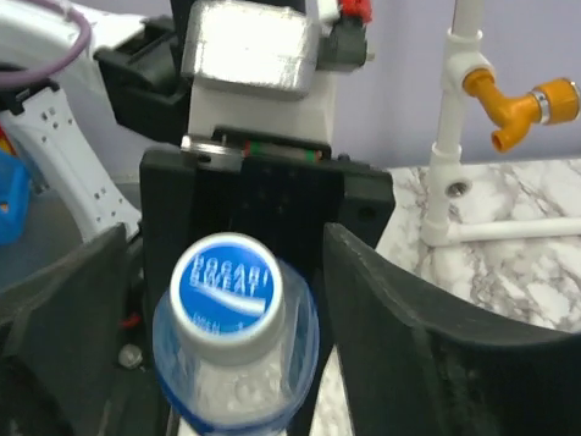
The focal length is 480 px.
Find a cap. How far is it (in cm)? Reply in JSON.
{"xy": [225, 285], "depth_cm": 12.1}
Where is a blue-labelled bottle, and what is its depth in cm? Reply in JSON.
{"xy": [236, 323], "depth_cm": 11.6}
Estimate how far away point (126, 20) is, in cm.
33.9
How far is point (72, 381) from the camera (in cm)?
10.0
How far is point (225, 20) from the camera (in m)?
0.147
